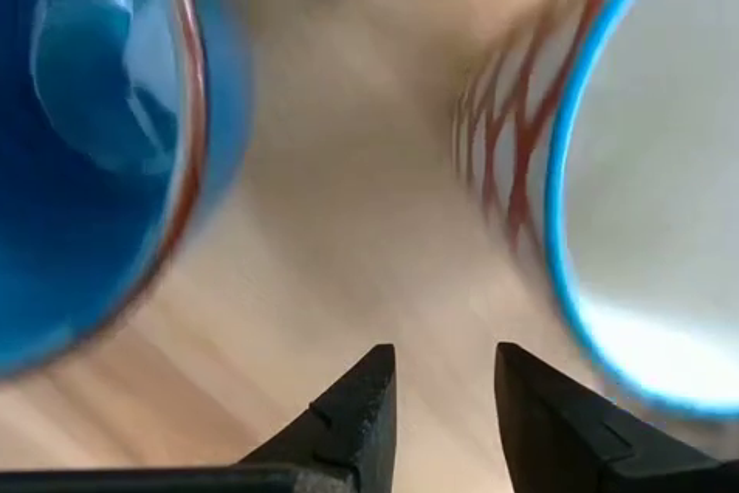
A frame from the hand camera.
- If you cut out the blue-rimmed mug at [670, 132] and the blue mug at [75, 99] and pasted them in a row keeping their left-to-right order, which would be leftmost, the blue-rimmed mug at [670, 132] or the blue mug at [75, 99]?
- The blue mug.
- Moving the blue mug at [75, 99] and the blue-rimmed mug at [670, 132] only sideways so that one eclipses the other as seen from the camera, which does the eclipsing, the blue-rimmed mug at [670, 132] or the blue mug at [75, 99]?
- The blue-rimmed mug.
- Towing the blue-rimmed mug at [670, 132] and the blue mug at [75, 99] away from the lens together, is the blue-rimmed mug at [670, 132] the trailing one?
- Yes.
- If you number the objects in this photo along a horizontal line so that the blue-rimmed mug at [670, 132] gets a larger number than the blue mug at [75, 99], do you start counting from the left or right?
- Left.
